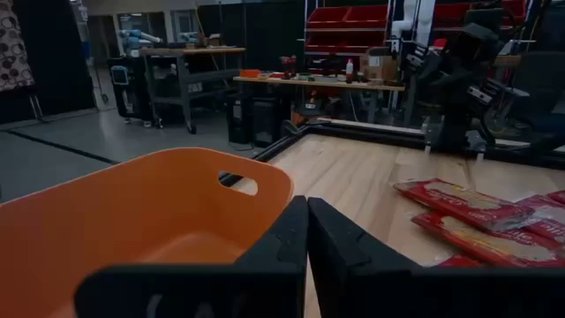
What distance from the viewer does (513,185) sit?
519mm

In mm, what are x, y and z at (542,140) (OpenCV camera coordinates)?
(540, -44, 592)

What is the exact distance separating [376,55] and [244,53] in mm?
1873

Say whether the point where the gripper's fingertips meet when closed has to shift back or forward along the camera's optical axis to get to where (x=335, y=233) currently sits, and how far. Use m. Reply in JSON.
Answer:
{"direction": "back", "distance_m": 0.035}

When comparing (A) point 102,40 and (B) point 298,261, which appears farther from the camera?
(A) point 102,40

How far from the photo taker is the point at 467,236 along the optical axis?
1.150 feet

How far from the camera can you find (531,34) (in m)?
2.608

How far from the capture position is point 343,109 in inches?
119.41

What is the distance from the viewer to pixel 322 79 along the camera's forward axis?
2.769m

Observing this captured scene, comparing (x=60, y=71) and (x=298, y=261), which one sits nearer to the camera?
(x=298, y=261)

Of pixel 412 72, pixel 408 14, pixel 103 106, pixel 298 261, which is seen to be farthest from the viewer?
pixel 103 106

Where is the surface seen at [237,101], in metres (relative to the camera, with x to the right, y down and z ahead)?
(-0.483, -0.617, 2.907)

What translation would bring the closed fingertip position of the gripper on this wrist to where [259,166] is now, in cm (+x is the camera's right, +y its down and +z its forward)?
(-3.7, -1.4, 19.8)

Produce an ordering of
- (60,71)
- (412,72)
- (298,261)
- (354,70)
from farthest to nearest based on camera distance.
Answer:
(60,71) → (354,70) → (412,72) → (298,261)

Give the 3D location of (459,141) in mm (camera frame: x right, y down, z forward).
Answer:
(399, -46, 648)

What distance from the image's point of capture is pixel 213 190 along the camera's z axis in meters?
0.351

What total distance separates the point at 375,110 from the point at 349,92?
1.093 ft

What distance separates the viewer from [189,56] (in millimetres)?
3675

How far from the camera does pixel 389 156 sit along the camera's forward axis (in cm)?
64.3

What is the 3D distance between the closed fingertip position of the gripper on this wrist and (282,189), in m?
0.177

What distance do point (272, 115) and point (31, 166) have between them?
2.233 m

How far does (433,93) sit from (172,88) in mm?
3547

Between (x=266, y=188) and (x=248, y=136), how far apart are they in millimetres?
2746

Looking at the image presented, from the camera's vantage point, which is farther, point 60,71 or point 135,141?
point 60,71

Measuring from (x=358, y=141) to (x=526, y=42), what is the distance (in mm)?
2946

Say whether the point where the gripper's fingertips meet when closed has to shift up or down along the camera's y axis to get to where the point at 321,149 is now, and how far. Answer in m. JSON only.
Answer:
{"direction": "up", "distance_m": 0.048}

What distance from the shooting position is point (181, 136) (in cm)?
328.3
